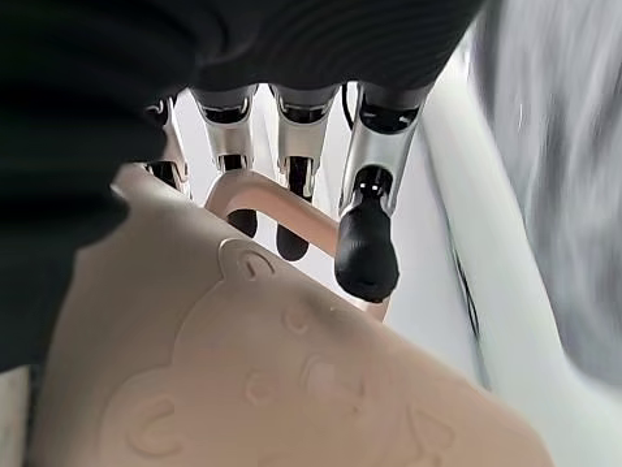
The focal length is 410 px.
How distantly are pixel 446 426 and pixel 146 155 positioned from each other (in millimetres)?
86

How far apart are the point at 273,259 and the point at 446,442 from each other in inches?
2.20

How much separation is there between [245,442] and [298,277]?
0.037m

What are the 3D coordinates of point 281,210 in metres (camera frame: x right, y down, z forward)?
(-0.010, -0.008, 0.143)

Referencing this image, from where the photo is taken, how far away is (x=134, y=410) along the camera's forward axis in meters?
0.069

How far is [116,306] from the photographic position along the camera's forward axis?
7.4 cm

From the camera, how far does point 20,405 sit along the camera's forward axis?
0.057 meters

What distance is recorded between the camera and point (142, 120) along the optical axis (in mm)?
56

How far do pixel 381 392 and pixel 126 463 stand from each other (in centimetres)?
5.3

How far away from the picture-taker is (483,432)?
0.101 meters

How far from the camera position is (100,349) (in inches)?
2.78

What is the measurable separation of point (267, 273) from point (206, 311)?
0.056 ft

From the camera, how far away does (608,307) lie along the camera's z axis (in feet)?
0.693

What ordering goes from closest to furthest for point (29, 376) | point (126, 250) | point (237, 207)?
point (29, 376)
point (126, 250)
point (237, 207)

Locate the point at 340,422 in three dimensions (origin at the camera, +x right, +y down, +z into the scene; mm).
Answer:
(6, 38, 83)

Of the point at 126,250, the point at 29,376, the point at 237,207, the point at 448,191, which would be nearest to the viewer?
the point at 29,376

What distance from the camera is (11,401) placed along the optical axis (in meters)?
0.055

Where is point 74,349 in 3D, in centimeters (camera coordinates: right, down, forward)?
(-4.3, 2.1, 6.9)

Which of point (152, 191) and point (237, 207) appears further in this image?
point (237, 207)

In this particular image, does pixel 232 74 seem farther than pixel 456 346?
No

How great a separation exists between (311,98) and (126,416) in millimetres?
101

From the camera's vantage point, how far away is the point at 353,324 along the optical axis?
95 mm

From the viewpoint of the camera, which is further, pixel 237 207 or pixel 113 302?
pixel 237 207
